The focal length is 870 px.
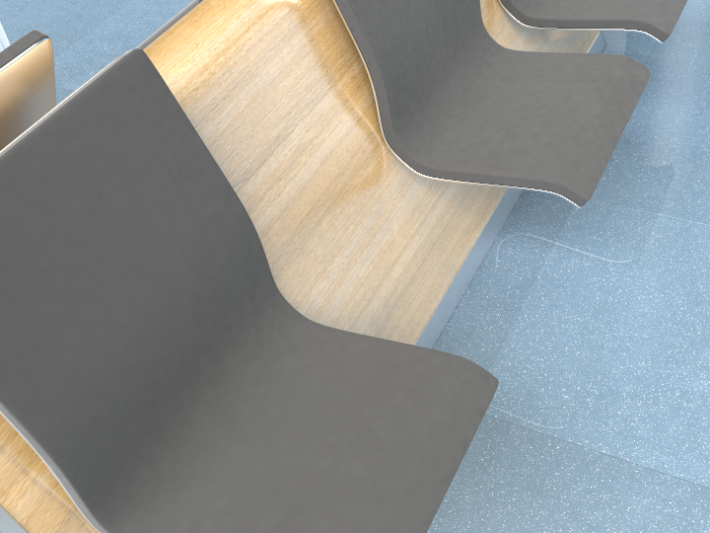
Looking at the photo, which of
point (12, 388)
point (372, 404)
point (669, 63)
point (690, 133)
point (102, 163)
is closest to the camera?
point (12, 388)

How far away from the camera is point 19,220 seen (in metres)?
1.11

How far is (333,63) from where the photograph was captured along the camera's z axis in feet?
5.62

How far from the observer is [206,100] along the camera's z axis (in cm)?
145

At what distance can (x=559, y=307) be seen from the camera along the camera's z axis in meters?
2.01

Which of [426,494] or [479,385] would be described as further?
[479,385]

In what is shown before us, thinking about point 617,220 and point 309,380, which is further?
point 617,220

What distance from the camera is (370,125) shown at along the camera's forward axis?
1802 millimetres

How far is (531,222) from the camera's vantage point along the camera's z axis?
7.31ft

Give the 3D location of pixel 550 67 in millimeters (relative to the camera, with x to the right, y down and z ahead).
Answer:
(452, -459, 2017)

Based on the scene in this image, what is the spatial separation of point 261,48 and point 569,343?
0.92m

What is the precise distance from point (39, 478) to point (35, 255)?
312mm

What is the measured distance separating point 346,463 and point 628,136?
1533 millimetres

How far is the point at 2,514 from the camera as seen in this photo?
3.77 feet

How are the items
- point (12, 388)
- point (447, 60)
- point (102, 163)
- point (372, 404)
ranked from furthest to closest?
point (447, 60)
point (372, 404)
point (102, 163)
point (12, 388)

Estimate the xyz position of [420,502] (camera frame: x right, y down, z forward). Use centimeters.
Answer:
(9, 34, 124)

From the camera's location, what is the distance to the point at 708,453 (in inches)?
66.4

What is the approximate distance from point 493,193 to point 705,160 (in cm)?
61

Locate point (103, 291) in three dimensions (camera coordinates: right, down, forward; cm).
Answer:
(-34, 3, 120)

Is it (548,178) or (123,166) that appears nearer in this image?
(123,166)

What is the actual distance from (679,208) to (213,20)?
1.29m

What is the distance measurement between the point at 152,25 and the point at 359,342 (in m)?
2.21

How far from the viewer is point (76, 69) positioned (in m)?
3.09
